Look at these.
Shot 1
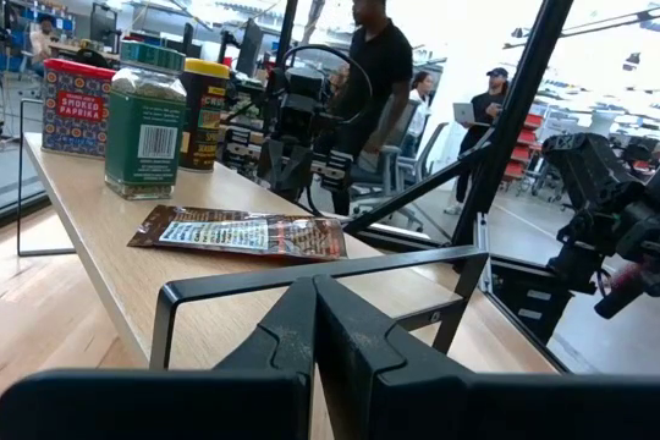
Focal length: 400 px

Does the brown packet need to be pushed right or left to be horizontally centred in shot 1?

Right.

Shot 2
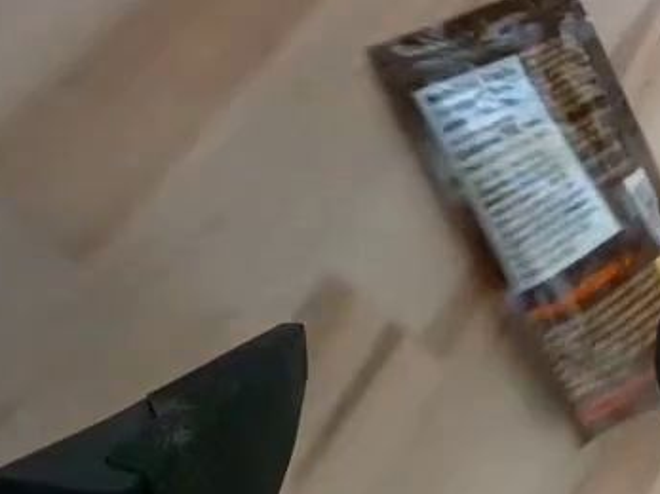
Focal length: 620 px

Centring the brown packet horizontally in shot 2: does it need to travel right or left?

Left.

